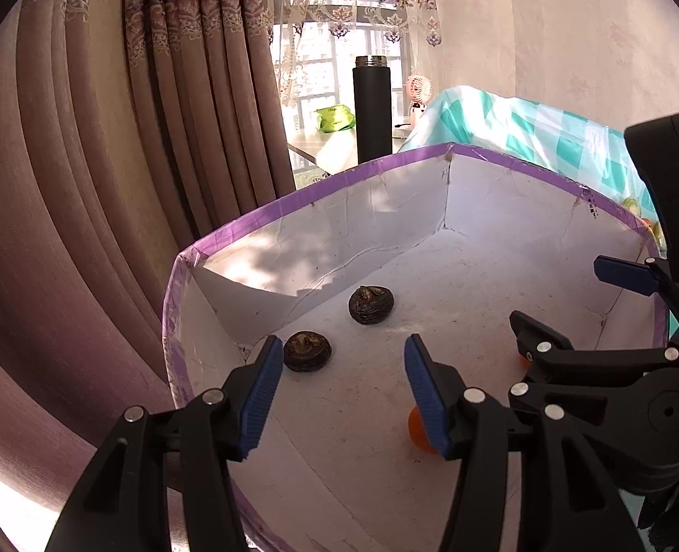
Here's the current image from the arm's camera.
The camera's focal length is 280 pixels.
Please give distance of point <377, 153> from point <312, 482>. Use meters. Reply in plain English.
Close to 0.494 metres.

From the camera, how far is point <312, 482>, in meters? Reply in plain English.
Approximately 0.156 metres.

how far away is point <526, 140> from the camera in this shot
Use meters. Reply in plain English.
Depth: 0.395 metres.

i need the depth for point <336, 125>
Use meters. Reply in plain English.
Roughly 0.875 metres from the viewpoint.

